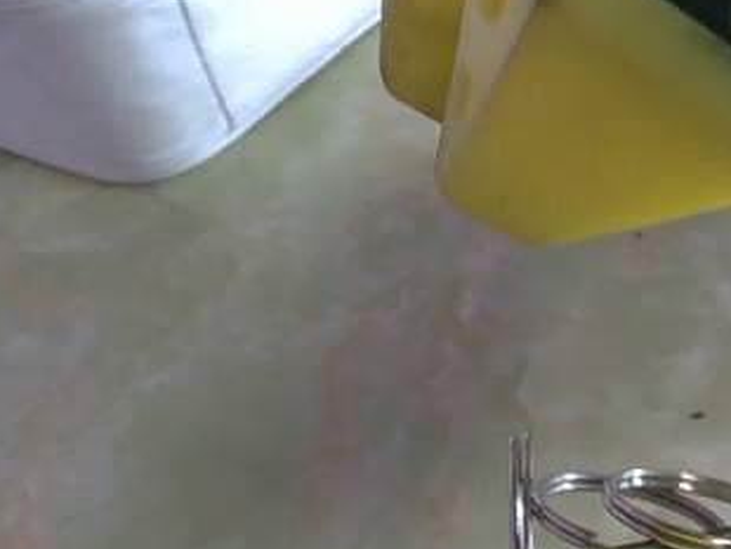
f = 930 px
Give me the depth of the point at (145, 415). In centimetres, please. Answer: Approx. 31.7cm
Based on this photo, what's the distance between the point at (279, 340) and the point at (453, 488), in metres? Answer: Approx. 0.093m
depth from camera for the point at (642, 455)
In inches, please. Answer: Approx. 10.1in
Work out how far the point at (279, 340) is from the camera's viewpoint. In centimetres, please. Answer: Approx. 32.9cm
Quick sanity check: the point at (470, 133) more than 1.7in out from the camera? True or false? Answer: True
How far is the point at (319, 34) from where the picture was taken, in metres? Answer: Approx. 0.453m
